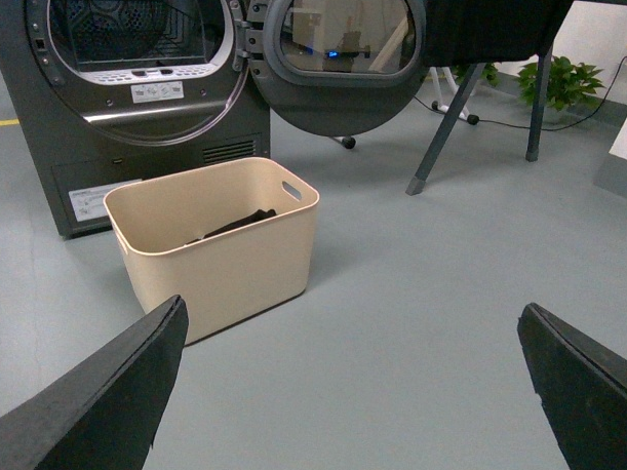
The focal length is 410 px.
Of the point at [79, 258] and the beige hamper at [222, 246], the camera is farther from the point at [79, 258].
Measured from the camera, the point at [35, 248] is 1.021 m away.
Of the point at [124, 364] and the point at [81, 222], nearest the camera position is the point at [124, 364].
The depth of the point at [165, 260] is 0.658 m.
The point at [587, 425] appears at a camera distance of 0.078 m.
